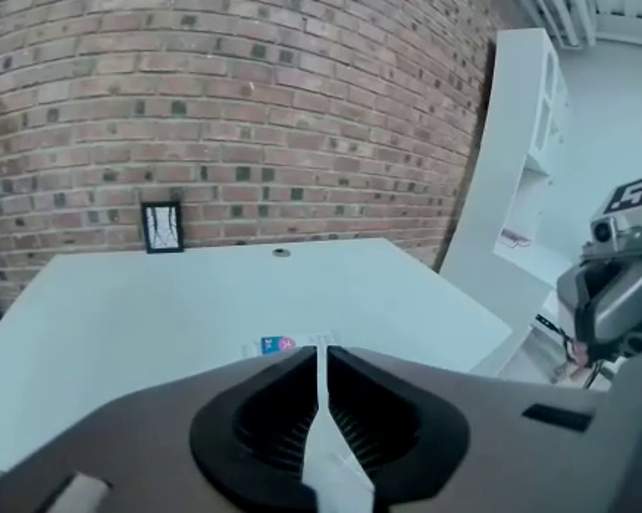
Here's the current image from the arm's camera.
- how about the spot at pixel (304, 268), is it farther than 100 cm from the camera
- No.
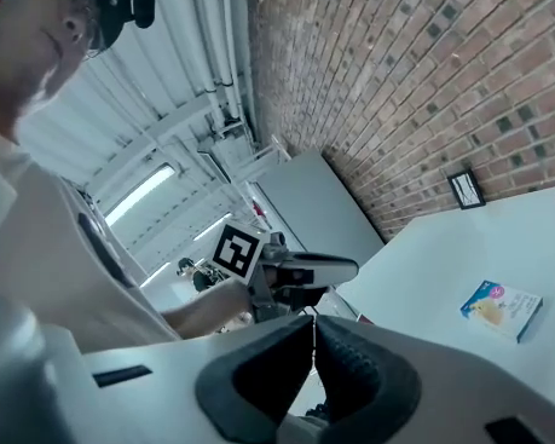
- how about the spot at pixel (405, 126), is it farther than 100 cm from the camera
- No.
